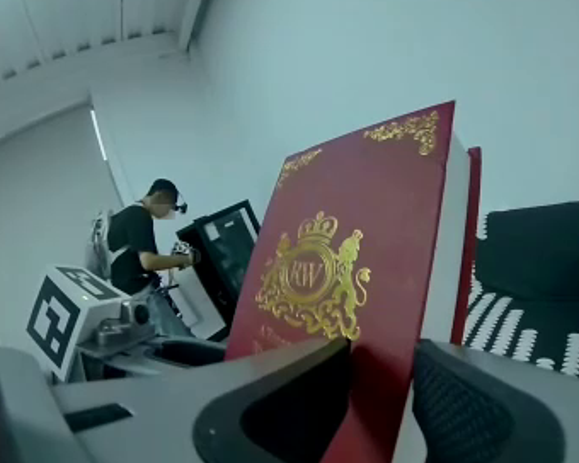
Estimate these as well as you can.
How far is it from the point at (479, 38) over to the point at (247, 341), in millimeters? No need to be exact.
918
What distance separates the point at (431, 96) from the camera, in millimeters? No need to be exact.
735
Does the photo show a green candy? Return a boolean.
false
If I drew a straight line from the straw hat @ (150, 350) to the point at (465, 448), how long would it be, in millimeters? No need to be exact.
can't see any straw hat
